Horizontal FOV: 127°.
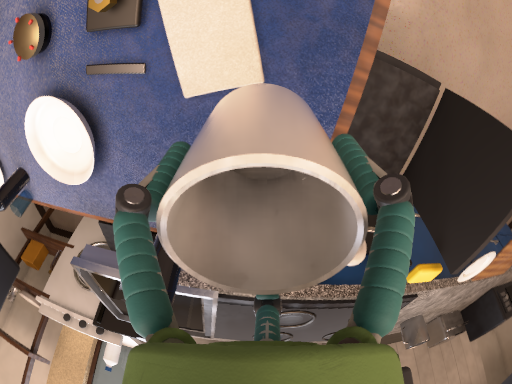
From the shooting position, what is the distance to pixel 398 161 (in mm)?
788

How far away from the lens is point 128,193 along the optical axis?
0.075m

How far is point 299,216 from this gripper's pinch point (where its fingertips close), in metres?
0.027

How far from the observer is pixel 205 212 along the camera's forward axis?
0.124 m

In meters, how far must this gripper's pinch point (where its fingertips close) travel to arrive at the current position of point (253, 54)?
0.334

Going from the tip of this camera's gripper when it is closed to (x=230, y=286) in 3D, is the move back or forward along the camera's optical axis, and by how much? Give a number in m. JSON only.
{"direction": "back", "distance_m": 0.024}

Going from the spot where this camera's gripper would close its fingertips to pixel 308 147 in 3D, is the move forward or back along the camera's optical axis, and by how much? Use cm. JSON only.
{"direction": "back", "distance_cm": 6.3}

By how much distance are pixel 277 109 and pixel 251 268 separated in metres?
0.079

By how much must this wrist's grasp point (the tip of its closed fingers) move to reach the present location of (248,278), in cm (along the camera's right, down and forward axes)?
(-0.8, 4.5, -1.8)

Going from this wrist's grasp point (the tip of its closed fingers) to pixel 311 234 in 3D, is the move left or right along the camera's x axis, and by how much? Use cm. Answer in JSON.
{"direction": "right", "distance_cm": 2.5}

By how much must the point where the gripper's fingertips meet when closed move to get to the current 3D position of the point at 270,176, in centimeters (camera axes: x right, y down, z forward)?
(0.6, -1.0, 4.3)

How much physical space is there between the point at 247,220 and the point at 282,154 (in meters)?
0.088

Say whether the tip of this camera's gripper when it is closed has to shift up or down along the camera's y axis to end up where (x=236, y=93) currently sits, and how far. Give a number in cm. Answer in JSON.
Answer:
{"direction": "up", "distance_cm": 5.3}

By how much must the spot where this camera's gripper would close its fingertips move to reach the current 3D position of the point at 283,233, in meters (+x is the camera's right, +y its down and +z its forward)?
(0.011, 0.026, 0.002)

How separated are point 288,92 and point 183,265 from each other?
0.106 m

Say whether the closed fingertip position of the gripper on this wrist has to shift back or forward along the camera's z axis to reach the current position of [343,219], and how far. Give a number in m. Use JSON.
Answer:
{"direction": "back", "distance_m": 0.034}

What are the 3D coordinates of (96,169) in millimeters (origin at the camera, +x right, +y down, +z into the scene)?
(-442, -62, 535)

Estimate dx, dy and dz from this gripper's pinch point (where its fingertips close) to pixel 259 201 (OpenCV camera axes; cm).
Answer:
(-0.2, 0.8, 2.6)

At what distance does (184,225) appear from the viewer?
10.1 cm

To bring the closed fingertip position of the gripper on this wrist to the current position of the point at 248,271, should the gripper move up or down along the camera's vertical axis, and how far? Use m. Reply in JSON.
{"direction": "down", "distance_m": 0.043}
